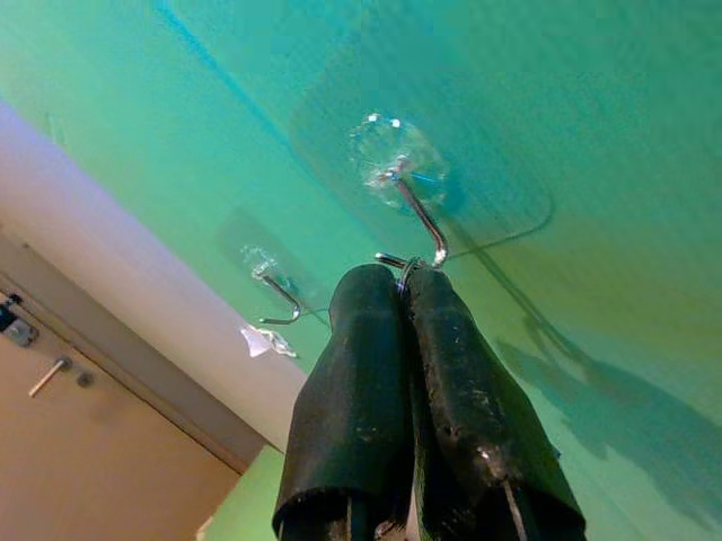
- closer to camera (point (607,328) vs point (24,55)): point (607,328)
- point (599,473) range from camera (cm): 17.0
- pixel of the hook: (416,207)
